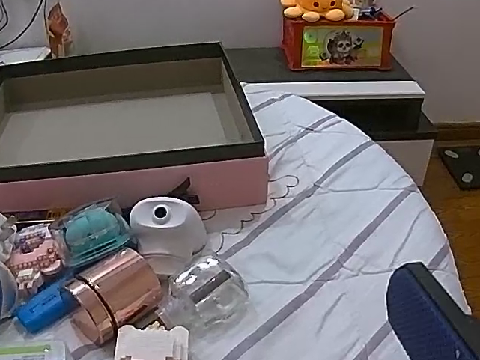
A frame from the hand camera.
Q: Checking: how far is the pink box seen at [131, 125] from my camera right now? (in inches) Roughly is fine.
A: 20
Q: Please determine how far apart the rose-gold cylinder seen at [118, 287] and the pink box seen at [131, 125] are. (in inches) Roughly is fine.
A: 10
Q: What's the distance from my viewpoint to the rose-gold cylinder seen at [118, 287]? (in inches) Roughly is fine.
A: 11
